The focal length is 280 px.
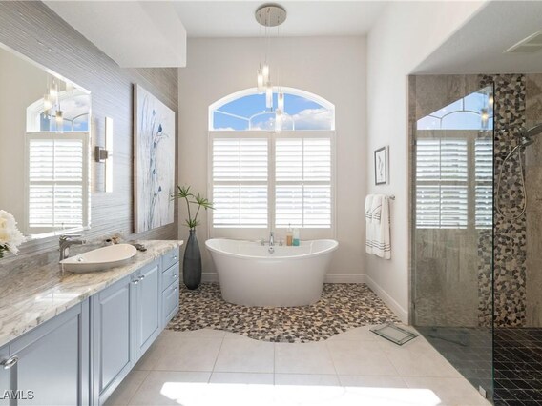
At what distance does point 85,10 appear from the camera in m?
1.88

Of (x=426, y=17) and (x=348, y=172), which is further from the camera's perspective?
(x=348, y=172)

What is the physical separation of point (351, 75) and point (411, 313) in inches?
126

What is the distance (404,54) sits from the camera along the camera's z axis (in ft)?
9.25

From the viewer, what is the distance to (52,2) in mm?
1813

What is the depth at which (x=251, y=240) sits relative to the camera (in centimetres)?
408

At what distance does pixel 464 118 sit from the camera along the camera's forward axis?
208 cm

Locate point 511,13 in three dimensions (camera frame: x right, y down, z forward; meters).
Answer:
(1.51, -1.18, 1.74)

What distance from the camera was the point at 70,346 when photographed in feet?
4.35

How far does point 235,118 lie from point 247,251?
6.54ft

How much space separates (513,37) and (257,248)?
330 cm

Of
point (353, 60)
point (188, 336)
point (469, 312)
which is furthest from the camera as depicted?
point (353, 60)

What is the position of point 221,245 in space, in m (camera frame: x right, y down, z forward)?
(-0.68, 0.59, 3.87)

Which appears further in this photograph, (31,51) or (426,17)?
(426,17)

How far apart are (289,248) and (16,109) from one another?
3.06m

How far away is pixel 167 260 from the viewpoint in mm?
2518

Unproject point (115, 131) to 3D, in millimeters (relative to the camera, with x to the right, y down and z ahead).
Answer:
(-1470, -684, 2675)

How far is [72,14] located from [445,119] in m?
2.89

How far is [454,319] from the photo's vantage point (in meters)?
2.28

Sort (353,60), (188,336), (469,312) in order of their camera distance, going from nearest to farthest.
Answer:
(469,312)
(188,336)
(353,60)

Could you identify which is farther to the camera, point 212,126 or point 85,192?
point 212,126

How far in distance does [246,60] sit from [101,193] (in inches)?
110

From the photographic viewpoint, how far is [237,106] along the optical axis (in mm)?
4254
